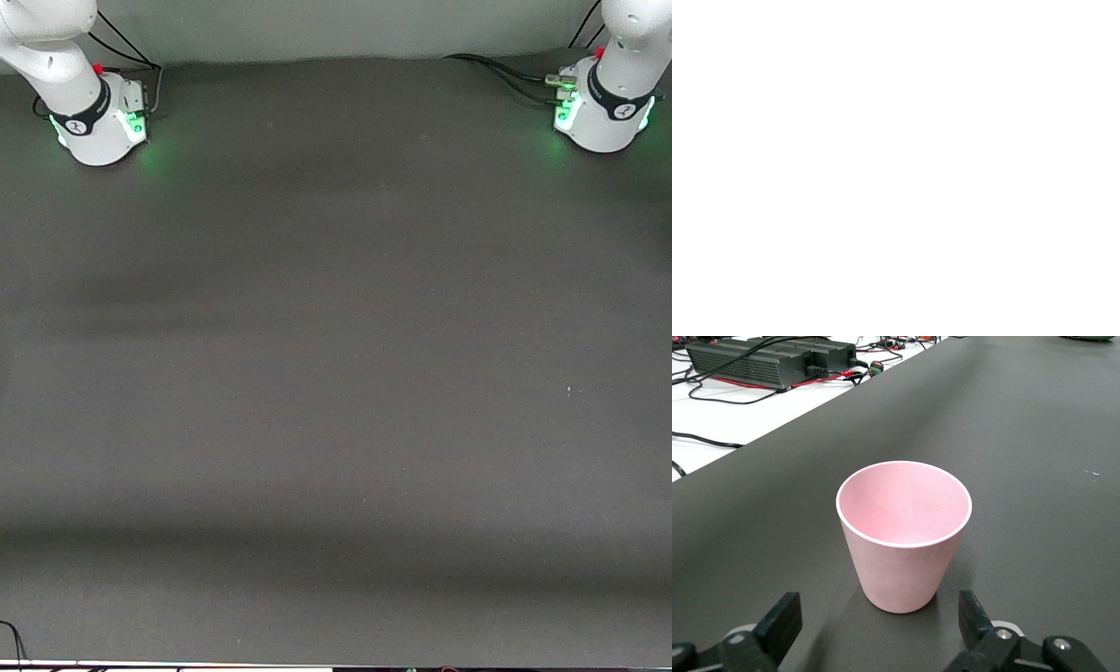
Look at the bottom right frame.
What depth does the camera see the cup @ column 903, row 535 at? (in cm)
I'd estimate 21.0 cm.
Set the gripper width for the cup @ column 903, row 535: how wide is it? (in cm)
Around 6.9 cm across.
